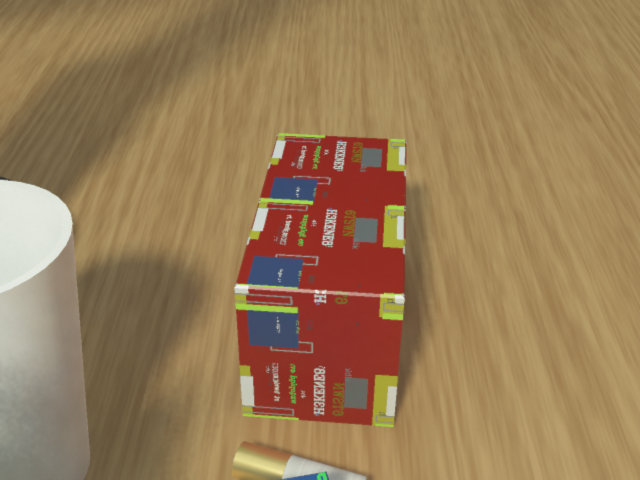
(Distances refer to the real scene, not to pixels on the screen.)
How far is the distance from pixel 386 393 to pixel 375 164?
0.107 metres

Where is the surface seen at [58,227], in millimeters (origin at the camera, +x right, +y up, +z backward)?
(-88, 4, -282)

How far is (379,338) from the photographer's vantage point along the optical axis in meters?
0.316

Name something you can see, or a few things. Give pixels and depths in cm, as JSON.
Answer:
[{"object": "box", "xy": [325, 282], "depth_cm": 31.0}]

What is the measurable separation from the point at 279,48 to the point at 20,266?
15.98 inches

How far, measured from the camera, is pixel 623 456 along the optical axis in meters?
0.333

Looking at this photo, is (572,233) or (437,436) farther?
(572,233)

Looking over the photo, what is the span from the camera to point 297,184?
36.7 centimetres

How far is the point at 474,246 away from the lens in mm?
449

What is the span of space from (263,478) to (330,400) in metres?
0.044

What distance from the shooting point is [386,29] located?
70.4 centimetres

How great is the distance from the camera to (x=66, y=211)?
27.5 centimetres

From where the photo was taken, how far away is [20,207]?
11.48 inches

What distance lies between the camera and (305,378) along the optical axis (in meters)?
0.332

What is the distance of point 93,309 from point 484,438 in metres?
0.193

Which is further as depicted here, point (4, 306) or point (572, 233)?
point (572, 233)

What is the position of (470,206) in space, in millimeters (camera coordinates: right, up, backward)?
(87, 19, -482)

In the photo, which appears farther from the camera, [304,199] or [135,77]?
[135,77]
